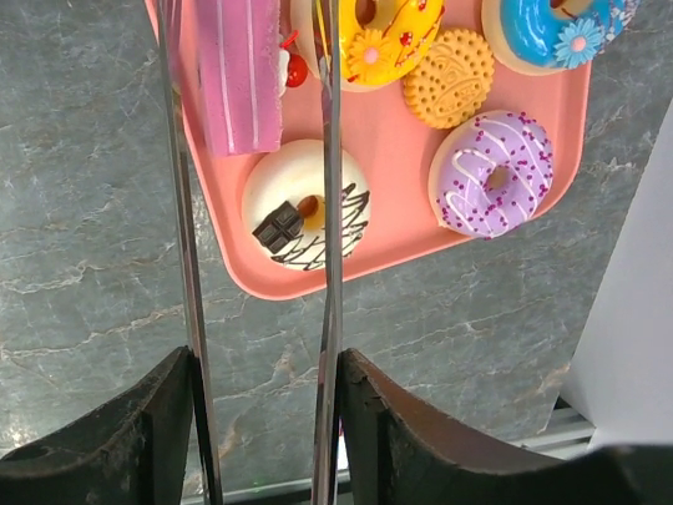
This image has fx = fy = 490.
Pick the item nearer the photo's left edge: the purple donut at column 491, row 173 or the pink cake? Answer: the pink cake
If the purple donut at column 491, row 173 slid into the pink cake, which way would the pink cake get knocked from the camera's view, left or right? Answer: left
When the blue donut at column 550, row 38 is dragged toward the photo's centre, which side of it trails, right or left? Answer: right
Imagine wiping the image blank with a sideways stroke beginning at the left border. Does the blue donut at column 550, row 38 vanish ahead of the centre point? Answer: no
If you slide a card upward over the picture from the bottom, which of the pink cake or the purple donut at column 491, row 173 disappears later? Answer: the pink cake
